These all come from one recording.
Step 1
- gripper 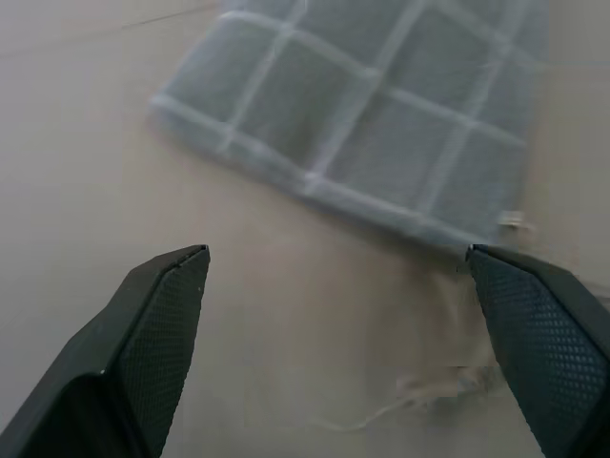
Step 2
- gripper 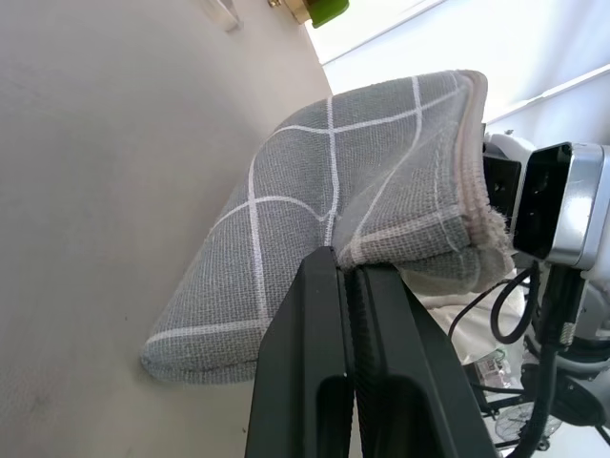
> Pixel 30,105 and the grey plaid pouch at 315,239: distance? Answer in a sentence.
The distance is about 3.3 in.
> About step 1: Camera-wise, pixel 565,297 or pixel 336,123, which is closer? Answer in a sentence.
I'd say pixel 565,297.
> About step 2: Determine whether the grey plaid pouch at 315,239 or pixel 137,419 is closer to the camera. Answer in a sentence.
Pixel 137,419 sits closer.
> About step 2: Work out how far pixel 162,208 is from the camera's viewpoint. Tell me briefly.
4.8 in, roughly.
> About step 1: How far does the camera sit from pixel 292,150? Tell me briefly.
5.5 in or so.
